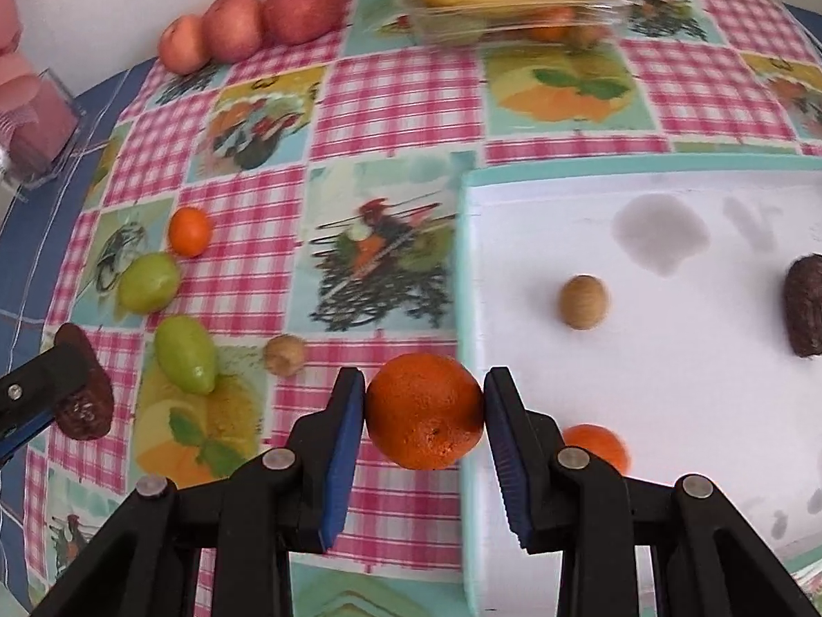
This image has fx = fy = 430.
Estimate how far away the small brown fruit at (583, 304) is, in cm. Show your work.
Physical size ≈ 2.6 cm
Edges: (583, 274), (583, 330)
Size in the image = 330 − 274 = 56 px
Distance from the camera = focal length × physical size ÷ size in the image = 430 × 2.6 ÷ 56 = 20.0 cm
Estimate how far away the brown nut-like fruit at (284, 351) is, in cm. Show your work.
Physical size ≈ 2.3 cm
Edges: (284, 334), (284, 378)
Size in the image = 378 − 334 = 44 px
Distance from the camera = focal length × physical size ÷ size in the image = 430 × 2.3 ÷ 44 = 22.5 cm
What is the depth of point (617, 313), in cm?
20.0
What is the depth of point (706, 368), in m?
0.178
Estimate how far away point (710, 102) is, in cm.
23.7
